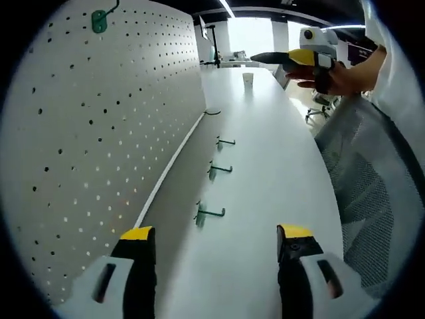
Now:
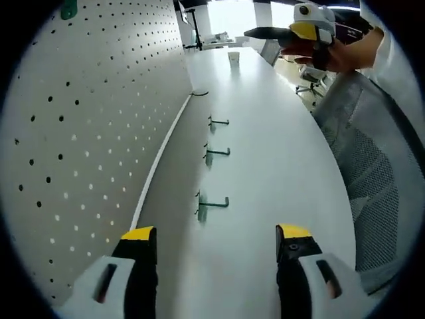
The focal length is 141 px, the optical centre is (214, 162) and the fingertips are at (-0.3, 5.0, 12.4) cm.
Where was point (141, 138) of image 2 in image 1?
[155, 149]
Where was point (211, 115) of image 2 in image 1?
[220, 135]
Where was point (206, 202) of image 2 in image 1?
[205, 210]
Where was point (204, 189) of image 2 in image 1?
[205, 199]
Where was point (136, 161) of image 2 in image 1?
[149, 168]
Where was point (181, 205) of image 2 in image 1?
[183, 211]
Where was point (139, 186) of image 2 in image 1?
[148, 191]
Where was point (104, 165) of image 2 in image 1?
[122, 167]
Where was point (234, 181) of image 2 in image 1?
[233, 195]
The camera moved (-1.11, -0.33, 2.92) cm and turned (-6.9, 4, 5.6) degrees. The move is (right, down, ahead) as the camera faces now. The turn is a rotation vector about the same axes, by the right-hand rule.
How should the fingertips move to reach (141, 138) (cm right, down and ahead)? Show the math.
Match in image 1: (155, 149)
Lens distortion: too large to triangulate
Depth by eye ≈ 20.5 cm
Right of the camera ≈ -12.0 cm
Down from the camera ≈ -3.9 cm
From the fingertips = (right, down, depth) - fingertips = (-12.0, -3.9, 20.5) - (-0.3, 5.0, 12.4) = (-11.7, -8.9, 8.1) cm
Between the fingers? no
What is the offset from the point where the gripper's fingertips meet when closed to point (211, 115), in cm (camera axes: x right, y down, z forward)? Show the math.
Match in image 1: (220, 135)
Lens distortion: small
Corrected for the turn = (220, 135) rotated by (6.9, -4, -5.6) degrees = (207, 117)
Parallax in x = 207 - 211 = -4 px, too small to triangulate
Depth by eye ≈ 32.9 cm
Right of the camera ≈ -0.8 cm
Down from the camera ≈ -11.2 cm
From the fingertips = (right, down, depth) - fingertips = (-0.8, -11.2, 32.9) - (-0.3, 5.0, 12.4) = (-0.5, -16.2, 20.5) cm
Between the fingers? no
